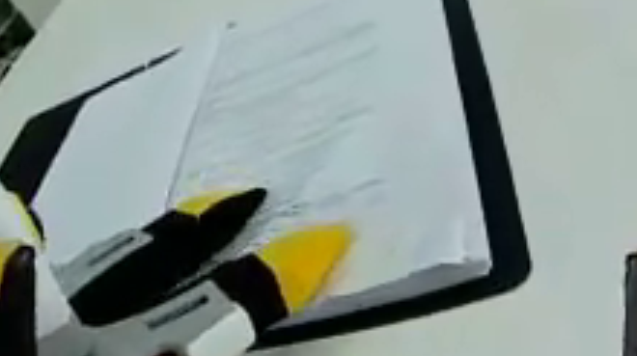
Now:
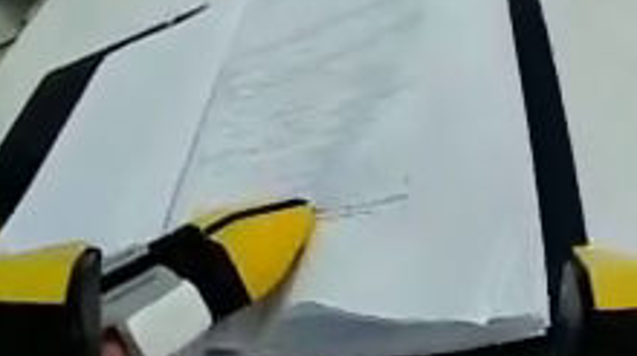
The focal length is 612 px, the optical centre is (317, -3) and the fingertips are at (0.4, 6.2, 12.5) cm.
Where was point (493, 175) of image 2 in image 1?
[442, 177]
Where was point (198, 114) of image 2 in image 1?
[181, 140]
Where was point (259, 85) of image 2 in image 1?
[235, 111]
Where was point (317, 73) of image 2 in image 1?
[287, 98]
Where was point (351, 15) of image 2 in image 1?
[314, 50]
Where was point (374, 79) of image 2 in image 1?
[338, 103]
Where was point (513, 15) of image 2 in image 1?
[454, 45]
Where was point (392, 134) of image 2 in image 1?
[355, 146]
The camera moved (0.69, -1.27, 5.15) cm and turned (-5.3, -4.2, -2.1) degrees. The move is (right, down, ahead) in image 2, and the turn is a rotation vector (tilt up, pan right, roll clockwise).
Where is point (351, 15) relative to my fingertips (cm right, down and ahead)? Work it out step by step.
In image 1: (314, 50)
Lens distortion: small
Corrected for the turn = (314, 50) rotated by (5.3, 4.2, 2.1) degrees = (358, -6)
Disparity in y = -6 - 15 = -21 px
Pixels from centre = -6 - (-3) = -3 px
Depth = (focal length · move down - pixels from centre · move ahead) / disparity = (612 · (-1.27) - (-3) · 5.15) / (-21) = (-777.24 - (-15.45)) / (-21) = -761.79 / (-21) = 36.3 cm
Right of the camera = (x - centre x) · depth / focal length = (351 - 317) · 36.3 / 612 = 2.0 cm
Down from the camera = (y - centre y) · depth / focal length = (15 - (-3)) · 36.3 / 612 = 1.1 cm
From the fingertips = (right, down, depth) - fingertips = (2.0, 1.1, 36.3) - (0.4, 6.2, 12.5) = (1.6, -5.1, 23.8) cm
Between the fingers? no
